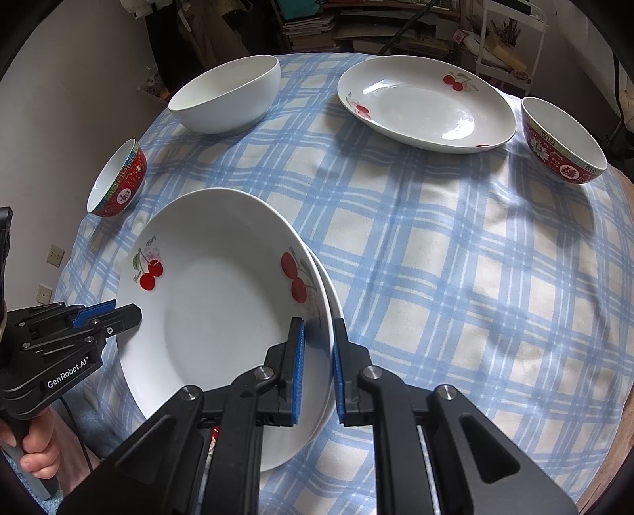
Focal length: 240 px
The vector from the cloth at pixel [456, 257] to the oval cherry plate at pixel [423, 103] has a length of 18 centimetres.
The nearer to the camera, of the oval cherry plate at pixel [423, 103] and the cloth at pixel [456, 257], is the cloth.
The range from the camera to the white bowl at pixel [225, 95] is 18 centimetres.
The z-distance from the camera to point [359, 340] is 15 centimetres.
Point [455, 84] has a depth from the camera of 20 centimetres.
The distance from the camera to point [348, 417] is 7 centimetres.
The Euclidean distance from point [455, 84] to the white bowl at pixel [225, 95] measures 26 centimetres.
